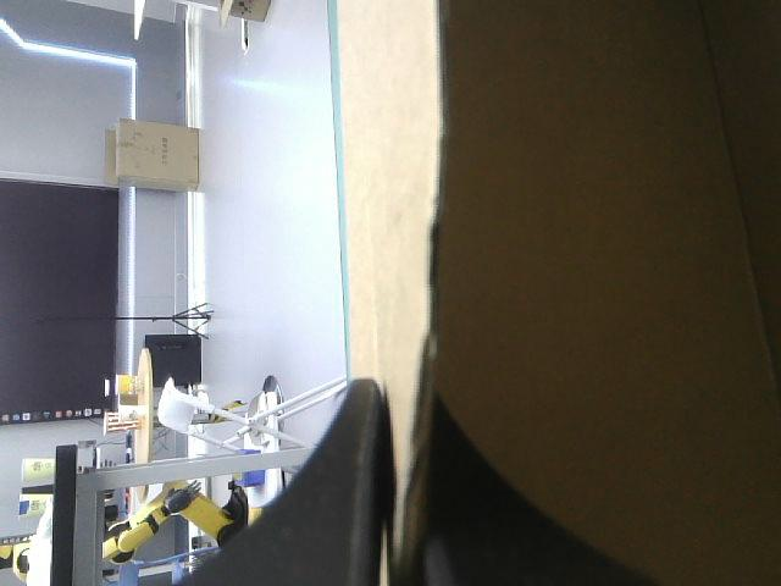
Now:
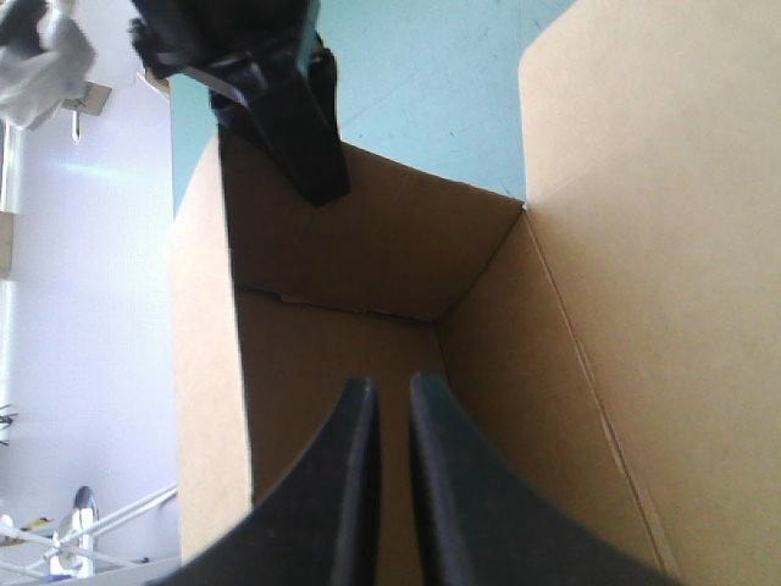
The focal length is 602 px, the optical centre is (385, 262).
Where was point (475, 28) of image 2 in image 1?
out of view
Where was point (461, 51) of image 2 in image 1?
out of view
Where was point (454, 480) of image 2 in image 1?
on the gripper
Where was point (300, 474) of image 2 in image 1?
on the gripper
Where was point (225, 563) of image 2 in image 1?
on the gripper
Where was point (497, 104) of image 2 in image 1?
out of view
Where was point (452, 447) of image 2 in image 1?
on the gripper
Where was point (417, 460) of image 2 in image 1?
on the gripper
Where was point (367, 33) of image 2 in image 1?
out of view
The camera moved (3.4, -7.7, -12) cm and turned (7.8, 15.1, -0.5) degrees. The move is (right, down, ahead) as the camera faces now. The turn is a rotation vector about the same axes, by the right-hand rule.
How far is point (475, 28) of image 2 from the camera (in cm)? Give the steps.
In image 1: out of view, so can't triangulate
Depth by eye ≈ 38.7 cm
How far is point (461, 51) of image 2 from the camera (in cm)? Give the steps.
In image 1: out of view, so can't triangulate
Depth by eye ≈ 39.1 cm
